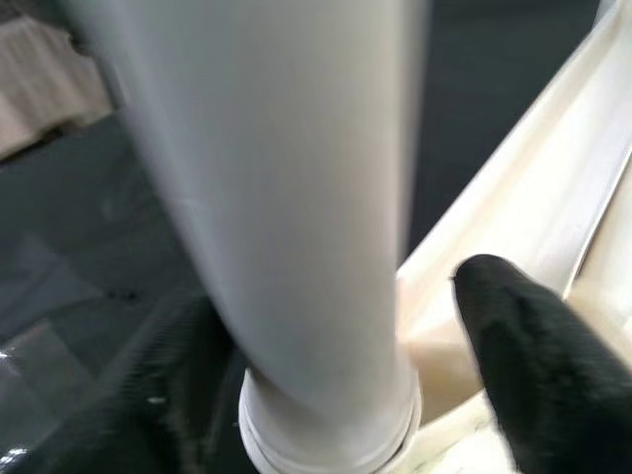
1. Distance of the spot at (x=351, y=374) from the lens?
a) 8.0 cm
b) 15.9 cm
a) 8.0 cm
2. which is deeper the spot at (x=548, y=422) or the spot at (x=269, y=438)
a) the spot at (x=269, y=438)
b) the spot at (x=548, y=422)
a) the spot at (x=269, y=438)
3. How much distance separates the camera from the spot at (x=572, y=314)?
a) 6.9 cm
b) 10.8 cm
a) 6.9 cm
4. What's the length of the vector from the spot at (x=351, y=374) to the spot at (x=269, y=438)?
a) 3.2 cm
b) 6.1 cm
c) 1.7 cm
a) 3.2 cm
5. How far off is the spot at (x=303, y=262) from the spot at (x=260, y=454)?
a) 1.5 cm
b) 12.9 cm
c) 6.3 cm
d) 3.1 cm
c) 6.3 cm
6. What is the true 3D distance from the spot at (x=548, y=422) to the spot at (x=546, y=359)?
0.9 cm.
